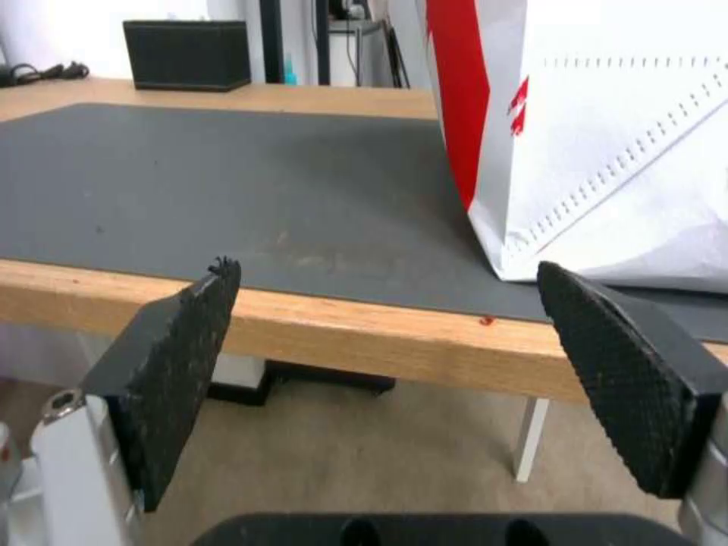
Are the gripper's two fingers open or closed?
The gripper's fingers are open, with a wide gap between them.

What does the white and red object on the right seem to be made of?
Paper

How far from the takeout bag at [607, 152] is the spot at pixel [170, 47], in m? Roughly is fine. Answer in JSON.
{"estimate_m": 0.77}

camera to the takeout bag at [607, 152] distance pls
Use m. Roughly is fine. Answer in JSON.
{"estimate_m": 0.23}

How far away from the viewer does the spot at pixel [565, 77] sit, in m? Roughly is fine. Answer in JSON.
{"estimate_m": 0.22}

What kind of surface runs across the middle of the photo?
A table with a dark grey top

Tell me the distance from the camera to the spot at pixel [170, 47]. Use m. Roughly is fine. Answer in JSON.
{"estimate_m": 0.72}

